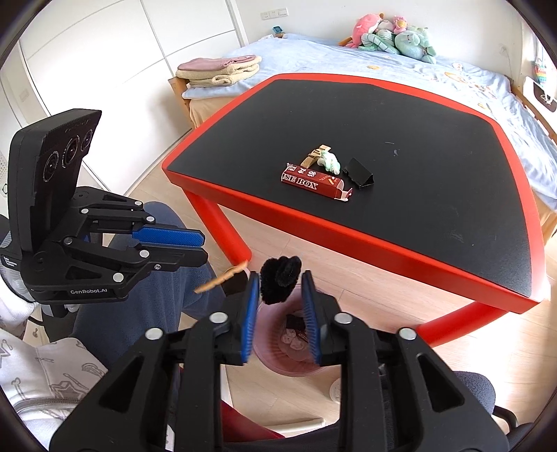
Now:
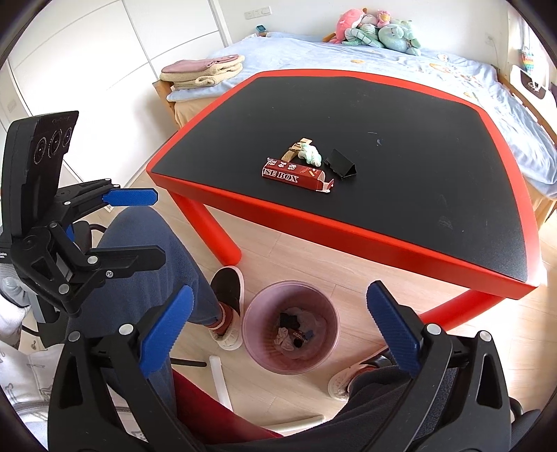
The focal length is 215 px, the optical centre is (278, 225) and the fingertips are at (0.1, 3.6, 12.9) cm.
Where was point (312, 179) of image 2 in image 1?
[331, 187]
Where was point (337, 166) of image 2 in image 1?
[355, 175]
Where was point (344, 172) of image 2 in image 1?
[362, 182]
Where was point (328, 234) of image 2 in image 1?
[343, 241]
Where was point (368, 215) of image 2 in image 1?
[383, 225]
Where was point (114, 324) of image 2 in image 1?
[123, 324]
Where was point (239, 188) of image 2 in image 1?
[256, 191]
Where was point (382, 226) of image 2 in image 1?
[394, 236]
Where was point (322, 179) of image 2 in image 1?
[341, 188]
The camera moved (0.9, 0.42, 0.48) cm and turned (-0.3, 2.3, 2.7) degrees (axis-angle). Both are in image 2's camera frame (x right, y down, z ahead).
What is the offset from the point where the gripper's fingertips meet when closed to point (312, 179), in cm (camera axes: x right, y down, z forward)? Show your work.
In image 1: (331, 187)
Lens distortion: small
With the camera's turn undone = (331, 187) rotated by (0.3, -2.3, -2.7) degrees = (320, 184)
Disparity in x = 320 - 312 = 8 px, too small to triangulate
Depth by eye ≈ 24.0 cm
Right of the camera ≈ 3.9 cm
Down from the camera ≈ -5.3 cm
From the fingertips = (right, down, depth) - fingertips = (3.9, -5.3, 24.0) - (0.1, 3.6, 12.9) = (3.8, -8.9, 11.1) cm
Is that point where the fingertips would close? no
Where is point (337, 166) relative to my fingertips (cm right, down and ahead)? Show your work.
In image 1: (355, 175)
Lens distortion: small
With the camera's turn undone = (355, 175) rotated by (0.3, -2.3, -2.7) degrees = (343, 171)
Disparity in x = 343 - 337 = 6 px, too small to triangulate
Depth by eye ≈ 25.2 cm
Right of the camera ≈ 7.3 cm
Down from the camera ≈ -7.2 cm
From the fingertips = (right, down, depth) - fingertips = (7.3, -7.2, 25.2) - (0.1, 3.6, 12.9) = (7.2, -10.8, 12.3) cm
Is that point where the fingertips would close? no
